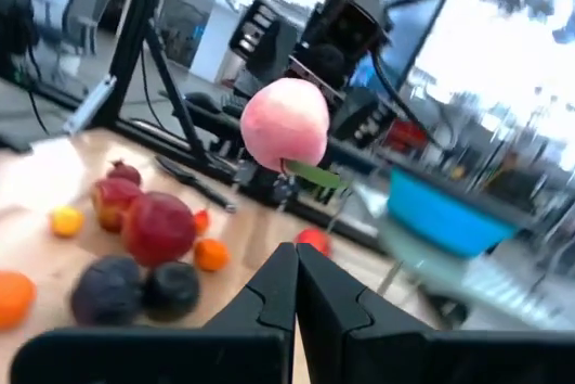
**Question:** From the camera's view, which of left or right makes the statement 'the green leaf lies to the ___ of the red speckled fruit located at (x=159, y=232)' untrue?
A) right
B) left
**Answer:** B)

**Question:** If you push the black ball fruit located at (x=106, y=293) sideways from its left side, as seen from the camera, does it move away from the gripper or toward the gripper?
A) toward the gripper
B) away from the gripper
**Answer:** A)

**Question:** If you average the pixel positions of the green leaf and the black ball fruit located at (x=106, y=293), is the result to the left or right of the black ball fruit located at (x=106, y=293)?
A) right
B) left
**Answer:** A)

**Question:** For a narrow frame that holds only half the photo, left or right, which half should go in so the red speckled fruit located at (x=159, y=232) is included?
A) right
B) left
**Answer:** B)

